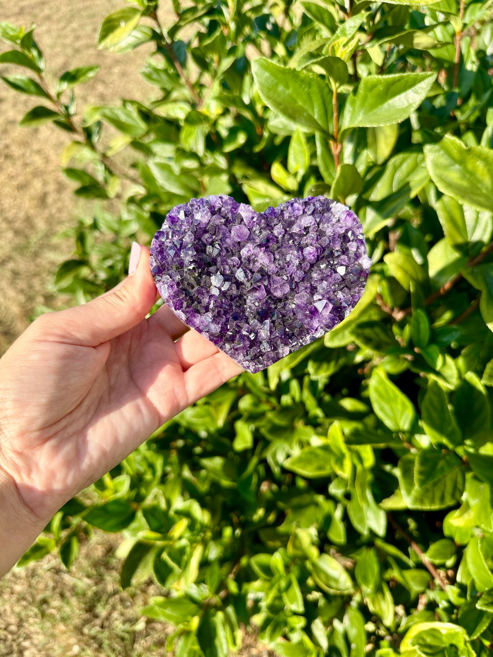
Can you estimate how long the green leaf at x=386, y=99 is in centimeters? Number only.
4.9

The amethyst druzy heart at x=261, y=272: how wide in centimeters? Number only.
11.5

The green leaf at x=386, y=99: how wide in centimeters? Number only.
2.5

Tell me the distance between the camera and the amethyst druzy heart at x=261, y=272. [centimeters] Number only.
35.9

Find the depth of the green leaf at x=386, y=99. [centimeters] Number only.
32.3

